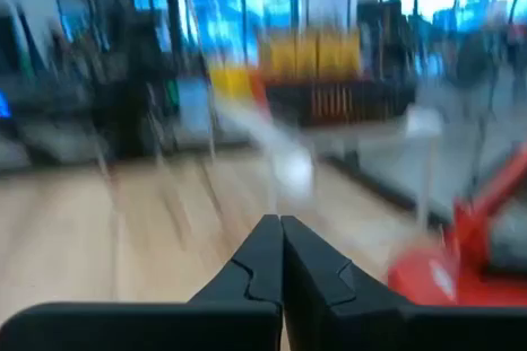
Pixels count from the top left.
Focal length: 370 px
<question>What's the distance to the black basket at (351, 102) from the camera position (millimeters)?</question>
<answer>370 millimeters</answer>
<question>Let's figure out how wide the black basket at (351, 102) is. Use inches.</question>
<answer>1.8 inches</answer>
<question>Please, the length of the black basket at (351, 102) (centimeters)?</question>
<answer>15.6 centimeters</answer>
